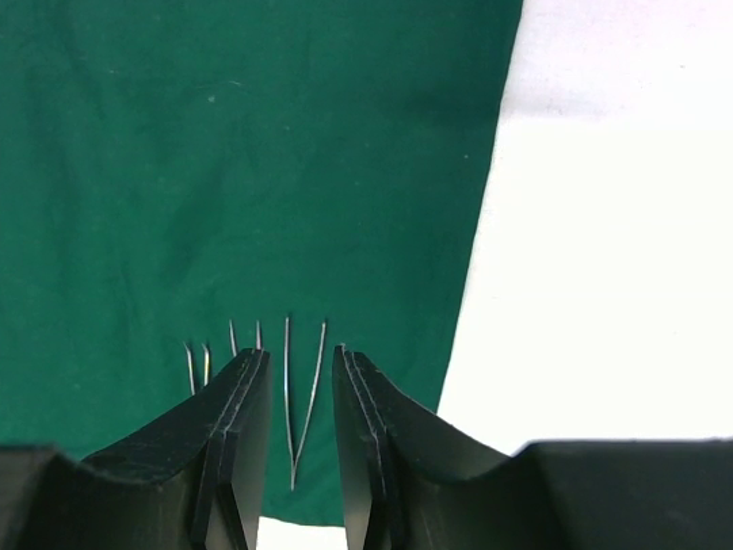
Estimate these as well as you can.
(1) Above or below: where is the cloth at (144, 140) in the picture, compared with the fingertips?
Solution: Above.
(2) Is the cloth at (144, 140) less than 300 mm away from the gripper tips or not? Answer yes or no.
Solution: Yes.
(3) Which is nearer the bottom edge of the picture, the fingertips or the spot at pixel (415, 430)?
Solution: The spot at pixel (415, 430).
